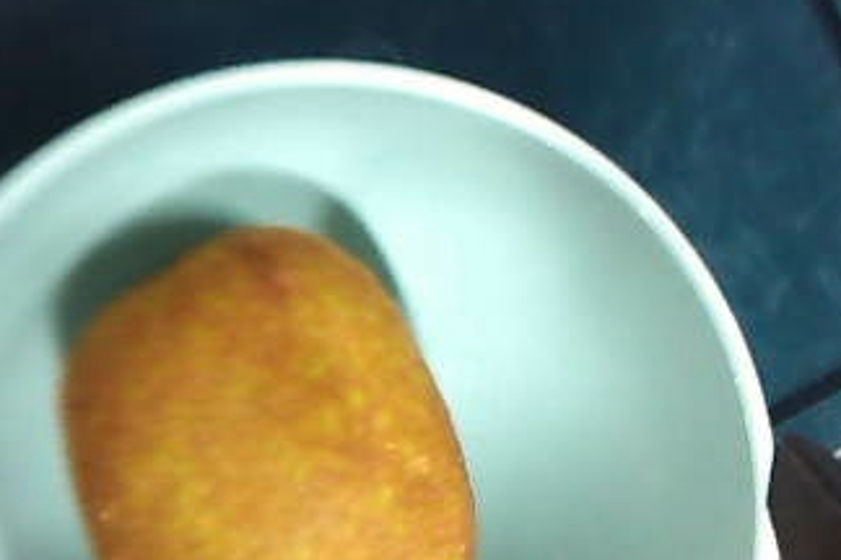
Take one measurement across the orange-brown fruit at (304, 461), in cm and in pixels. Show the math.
True size ≈ 5.6 cm
Edges: (92, 537), (444, 411)
Apparent size = sqrt((444 - 92)^2 + (537 - 411)^2) = 374 px
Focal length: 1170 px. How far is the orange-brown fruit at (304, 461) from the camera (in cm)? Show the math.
Distance = focal length * true size / apparent size = 1170 * 5.6 / 374 = 17.5 cm
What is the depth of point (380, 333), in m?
0.181
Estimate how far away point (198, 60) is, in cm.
21.3
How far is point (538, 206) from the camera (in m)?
0.183
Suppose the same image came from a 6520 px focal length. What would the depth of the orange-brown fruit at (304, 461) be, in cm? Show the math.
Distance = focal length * true size / apparent size = 6520 * 5.6 / 374 = 97.6 cm
